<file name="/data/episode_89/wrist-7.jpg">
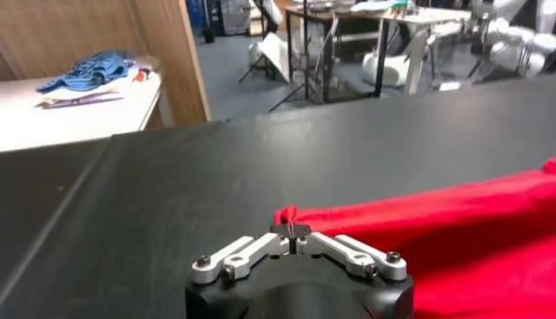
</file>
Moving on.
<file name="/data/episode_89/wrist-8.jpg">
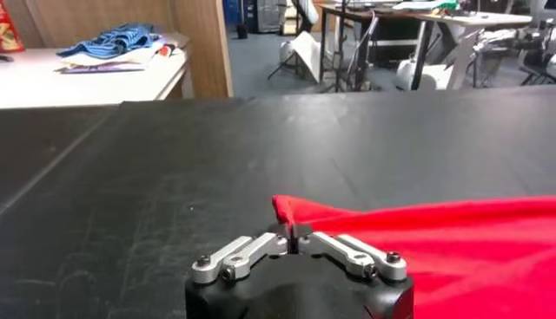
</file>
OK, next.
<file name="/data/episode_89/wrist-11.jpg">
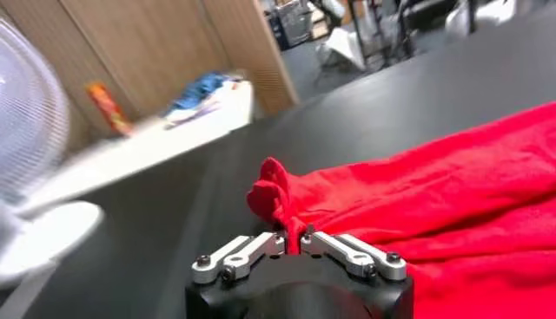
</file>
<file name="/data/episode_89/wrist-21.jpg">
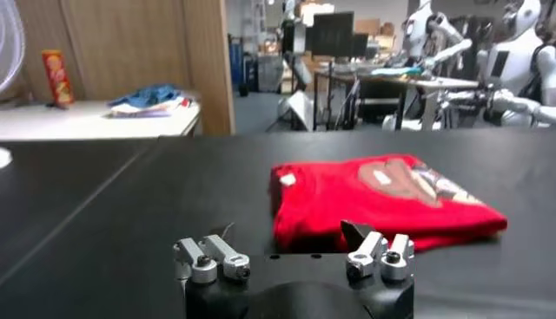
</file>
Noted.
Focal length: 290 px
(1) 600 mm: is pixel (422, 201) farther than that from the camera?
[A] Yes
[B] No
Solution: B
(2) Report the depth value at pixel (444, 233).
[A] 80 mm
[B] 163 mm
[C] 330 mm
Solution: C
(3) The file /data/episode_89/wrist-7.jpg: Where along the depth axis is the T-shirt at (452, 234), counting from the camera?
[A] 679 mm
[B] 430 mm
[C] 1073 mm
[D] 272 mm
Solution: D
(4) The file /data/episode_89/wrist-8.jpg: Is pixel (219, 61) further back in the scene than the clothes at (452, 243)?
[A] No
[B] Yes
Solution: B
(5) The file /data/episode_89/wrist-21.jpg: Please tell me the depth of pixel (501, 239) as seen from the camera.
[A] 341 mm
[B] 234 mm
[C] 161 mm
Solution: A
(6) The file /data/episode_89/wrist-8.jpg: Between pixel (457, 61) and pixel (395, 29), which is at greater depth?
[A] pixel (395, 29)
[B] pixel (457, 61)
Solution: A
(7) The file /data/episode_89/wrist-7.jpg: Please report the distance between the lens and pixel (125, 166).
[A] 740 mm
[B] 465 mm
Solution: B
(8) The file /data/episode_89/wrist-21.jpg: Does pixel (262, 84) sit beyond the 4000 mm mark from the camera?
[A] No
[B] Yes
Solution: B
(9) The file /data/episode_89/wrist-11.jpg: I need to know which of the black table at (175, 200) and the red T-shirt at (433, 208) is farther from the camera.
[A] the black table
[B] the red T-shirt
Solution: A
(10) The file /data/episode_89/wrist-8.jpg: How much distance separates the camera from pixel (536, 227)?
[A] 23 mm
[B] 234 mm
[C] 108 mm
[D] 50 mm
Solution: B
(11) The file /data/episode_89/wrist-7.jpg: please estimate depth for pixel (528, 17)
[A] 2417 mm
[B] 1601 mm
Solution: B
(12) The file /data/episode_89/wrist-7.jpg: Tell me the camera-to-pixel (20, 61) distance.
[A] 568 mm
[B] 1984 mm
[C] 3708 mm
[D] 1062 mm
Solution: D
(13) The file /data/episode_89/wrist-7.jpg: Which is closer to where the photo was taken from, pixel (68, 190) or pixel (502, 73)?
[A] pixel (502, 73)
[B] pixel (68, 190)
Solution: B
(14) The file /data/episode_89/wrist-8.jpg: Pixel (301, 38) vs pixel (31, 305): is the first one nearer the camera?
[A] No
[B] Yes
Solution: A
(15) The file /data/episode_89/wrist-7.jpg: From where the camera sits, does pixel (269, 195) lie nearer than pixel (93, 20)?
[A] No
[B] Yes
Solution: B
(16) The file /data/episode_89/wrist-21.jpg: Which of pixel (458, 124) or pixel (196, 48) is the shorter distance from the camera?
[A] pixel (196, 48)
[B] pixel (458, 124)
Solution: A
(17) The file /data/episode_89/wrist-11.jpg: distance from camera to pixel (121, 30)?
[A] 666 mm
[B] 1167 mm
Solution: B
